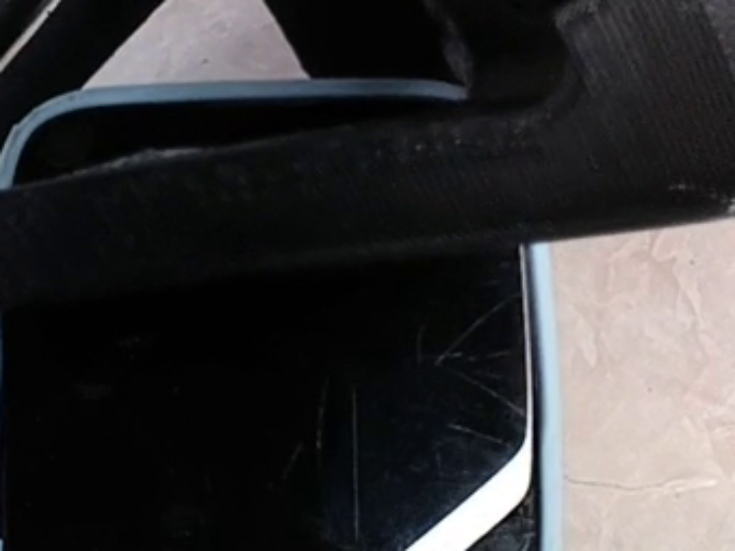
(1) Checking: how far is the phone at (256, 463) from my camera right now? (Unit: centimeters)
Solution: around 9.0 cm
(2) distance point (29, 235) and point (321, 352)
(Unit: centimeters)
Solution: around 4.3 cm
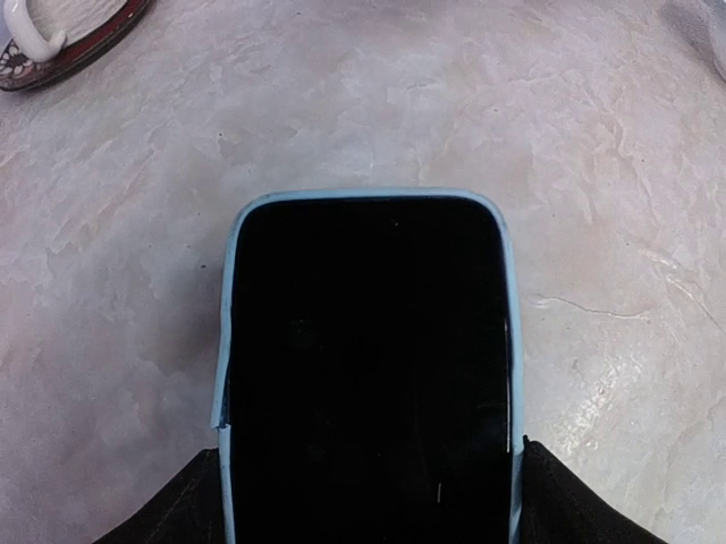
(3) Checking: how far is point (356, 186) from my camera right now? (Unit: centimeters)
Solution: around 17.3 cm
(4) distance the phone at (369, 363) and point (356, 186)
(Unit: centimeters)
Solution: around 10.0 cm
